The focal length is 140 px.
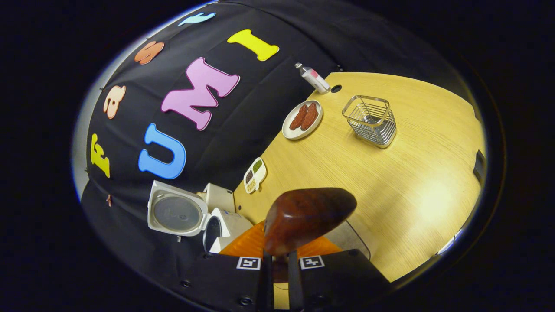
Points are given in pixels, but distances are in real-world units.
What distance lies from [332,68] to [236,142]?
85.6cm

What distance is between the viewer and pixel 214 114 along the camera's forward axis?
61.7 centimetres

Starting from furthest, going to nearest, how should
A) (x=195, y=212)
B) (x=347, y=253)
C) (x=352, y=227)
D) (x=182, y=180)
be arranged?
(x=182, y=180), (x=195, y=212), (x=352, y=227), (x=347, y=253)

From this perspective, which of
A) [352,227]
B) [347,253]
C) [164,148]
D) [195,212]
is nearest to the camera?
[347,253]

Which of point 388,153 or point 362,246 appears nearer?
point 362,246

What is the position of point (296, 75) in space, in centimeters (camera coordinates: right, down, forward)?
(10.6, -55.5, 66.9)

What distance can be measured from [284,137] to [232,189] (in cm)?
51.4

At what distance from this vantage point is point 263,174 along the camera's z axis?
1.906ft

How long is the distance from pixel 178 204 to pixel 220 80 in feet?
2.152

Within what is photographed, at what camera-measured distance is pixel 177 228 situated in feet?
1.253

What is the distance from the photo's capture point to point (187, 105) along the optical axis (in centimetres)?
53.4

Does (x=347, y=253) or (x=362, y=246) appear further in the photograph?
(x=362, y=246)

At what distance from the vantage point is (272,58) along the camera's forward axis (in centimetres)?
57.6

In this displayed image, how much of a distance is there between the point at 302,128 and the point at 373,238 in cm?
47.5

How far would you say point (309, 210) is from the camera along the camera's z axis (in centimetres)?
6.1

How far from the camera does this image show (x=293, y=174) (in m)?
0.471

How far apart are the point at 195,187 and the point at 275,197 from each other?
0.559m

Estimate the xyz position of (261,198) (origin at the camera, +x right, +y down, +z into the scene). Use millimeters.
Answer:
(-70, 177, 539)

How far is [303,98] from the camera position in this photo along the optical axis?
750mm

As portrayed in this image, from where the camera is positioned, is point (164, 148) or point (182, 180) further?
point (182, 180)

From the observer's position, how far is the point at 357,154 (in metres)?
0.316

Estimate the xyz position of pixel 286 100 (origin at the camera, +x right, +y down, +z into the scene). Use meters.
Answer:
(0.044, -0.379, 0.721)

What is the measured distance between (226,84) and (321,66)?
608 mm
